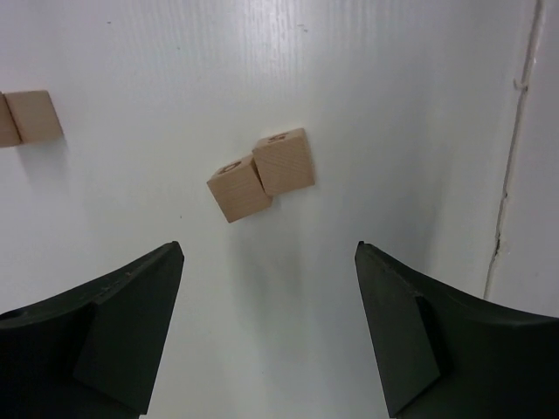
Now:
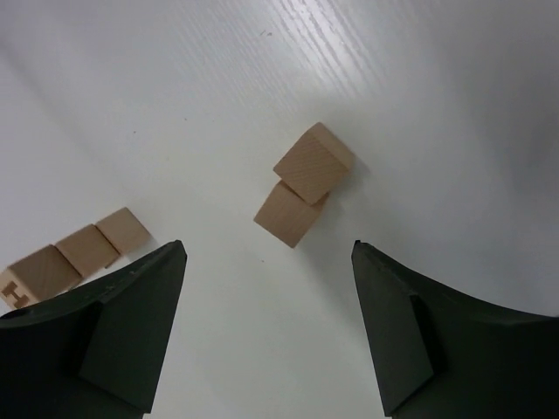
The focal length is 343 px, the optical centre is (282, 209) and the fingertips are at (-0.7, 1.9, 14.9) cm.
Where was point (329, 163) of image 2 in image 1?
[302, 170]
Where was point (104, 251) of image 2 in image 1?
[5, 131]
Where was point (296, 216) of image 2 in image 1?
[249, 199]
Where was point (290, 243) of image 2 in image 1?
[229, 218]
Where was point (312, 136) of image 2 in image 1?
[301, 142]
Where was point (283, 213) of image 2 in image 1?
[238, 191]
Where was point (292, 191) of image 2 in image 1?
[258, 177]
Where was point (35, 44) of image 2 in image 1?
out of view
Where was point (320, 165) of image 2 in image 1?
[294, 168]
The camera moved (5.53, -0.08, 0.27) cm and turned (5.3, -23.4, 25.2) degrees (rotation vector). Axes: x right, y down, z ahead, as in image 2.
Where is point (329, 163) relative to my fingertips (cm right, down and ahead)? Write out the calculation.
Same point in image 1: (302, 170)
Lens distortion: small
Corrected for the turn = (302, 170) rotated by (-5.3, 23.4, -25.2) degrees = (435, 161)
Disparity in x = 435 − 329 = 106 px
Pixels from centre = 435 − 282 = 153 px
Depth = (focal length × move right − pixels from centre × move ahead) / disparity = (343 × 5.53 − 153 × 0.27) / 106 = (1896.79 − 41.31) / 106 = 1855.48 / 106 = 17.5 cm
Right of the camera = (x − centre x) × depth / focal length = (329 − 282) × 17.5 / 343 = 2.4 cm
Down from the camera = (y − centre y) × depth / focal length = (163 − 209) × 17.5 / 343 = -2.3 cm
From the fingertips = (right, down, depth) − fingertips = (2.4, -2.3, 17.5) − (-0.7, 1.9, 14.9) = (3.1, -4.2, 2.6) cm
Between the fingers? no
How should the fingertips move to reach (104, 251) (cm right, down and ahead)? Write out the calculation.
Same point in image 1: (5, 131)
Lens distortion: small
Corrected for the turn = (5, 131) rotated by (-5.3, 23.4, -25.2) degrees = (185, 248)
Disparity in x = 185 − 104 = 81 px
Pixels from centre = 185 − 282 = -97 px
Depth = (focal length × move right − pixels from centre × move ahead) / disparity = (343 × 5.53 − (-97) × 0.27) / 81 = (1896.79 − (-26.19)) / 81 = 1922.98 / 81 = 23.7 cm
Right of the camera = (x − centre x) × depth / focal length = (104 − 282) × 23.7 / 343 = -12.3 cm
Down from the camera = (y − centre y) × depth / focal length = (251 − 209) × 23.7 / 343 = 2.9 cm
From the fingertips = (right, down, depth) − fingertips = (-12.3, 2.9, 23.7) − (-0.7, 1.9, 14.9) = (-11.6, 1.0, 8.8) cm
Between the fingers? no
